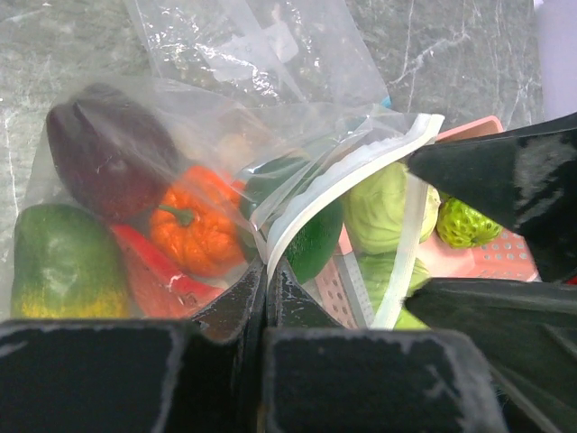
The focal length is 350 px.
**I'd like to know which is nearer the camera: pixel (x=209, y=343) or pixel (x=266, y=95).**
pixel (x=209, y=343)

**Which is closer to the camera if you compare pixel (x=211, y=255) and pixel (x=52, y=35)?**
pixel (x=211, y=255)

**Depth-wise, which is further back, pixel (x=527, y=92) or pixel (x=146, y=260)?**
pixel (x=527, y=92)

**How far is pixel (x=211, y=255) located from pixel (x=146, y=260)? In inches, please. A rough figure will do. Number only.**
2

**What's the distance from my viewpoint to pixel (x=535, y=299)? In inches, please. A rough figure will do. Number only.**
4

